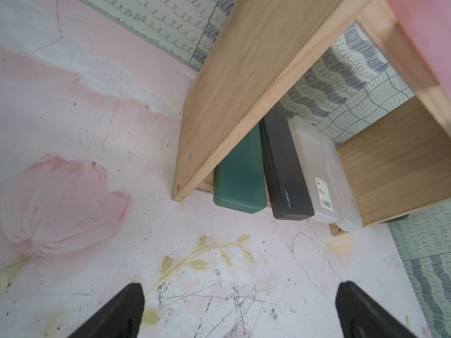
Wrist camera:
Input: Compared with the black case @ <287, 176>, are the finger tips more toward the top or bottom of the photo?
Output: bottom
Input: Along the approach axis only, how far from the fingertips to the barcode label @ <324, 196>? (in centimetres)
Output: 25.1 centimetres
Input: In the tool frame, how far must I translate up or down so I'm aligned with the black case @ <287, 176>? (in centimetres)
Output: down 5.9 centimetres
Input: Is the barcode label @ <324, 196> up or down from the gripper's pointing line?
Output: down
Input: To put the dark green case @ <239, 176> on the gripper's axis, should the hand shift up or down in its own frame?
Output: down
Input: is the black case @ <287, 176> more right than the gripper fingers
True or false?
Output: true
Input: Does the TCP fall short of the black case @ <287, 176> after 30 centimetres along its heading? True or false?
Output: false
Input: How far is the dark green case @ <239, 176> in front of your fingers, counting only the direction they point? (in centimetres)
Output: 17.6 centimetres
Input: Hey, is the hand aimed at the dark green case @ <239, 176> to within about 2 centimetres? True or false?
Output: false
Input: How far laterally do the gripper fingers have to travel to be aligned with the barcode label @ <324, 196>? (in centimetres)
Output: right 15.1 centimetres
